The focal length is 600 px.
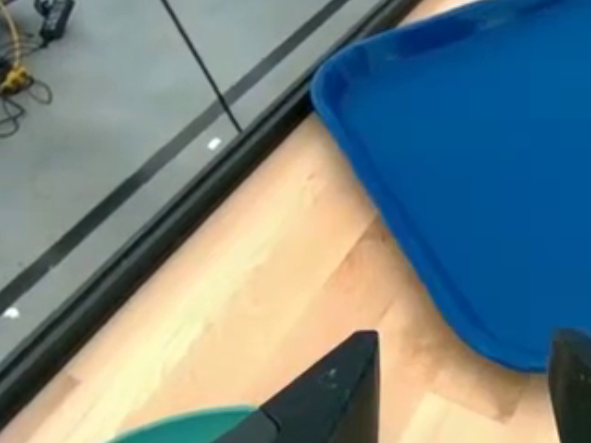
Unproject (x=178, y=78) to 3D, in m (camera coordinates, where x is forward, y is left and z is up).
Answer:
(2.315, 0.403, 0.513)

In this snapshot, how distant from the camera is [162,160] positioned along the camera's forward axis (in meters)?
2.014

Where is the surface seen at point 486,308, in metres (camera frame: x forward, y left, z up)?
(0.335, -0.111, -0.051)

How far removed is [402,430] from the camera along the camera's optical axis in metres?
0.301

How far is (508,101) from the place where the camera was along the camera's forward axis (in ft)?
1.495

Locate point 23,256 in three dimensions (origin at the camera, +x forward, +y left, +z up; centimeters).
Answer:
(186.2, 74.8, -10.3)

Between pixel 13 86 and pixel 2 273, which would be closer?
pixel 2 273

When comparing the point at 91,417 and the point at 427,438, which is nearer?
the point at 427,438

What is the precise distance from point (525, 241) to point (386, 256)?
0.089 metres

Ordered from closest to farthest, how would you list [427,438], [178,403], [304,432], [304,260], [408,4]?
[304,432] < [427,438] < [178,403] < [304,260] < [408,4]

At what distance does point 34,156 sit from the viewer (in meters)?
2.184

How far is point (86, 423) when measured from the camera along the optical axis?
35.8 centimetres

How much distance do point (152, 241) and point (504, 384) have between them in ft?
0.810

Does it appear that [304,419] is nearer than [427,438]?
Yes

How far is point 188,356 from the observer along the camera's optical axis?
37.0 cm

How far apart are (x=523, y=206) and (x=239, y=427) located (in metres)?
0.350

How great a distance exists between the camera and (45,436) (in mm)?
360

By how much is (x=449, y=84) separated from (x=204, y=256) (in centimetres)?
24.0

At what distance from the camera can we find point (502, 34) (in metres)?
0.519

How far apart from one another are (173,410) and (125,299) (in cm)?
9.4

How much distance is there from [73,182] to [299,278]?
1795 mm

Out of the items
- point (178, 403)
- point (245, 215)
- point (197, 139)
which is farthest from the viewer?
point (197, 139)

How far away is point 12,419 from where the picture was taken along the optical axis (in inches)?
14.71
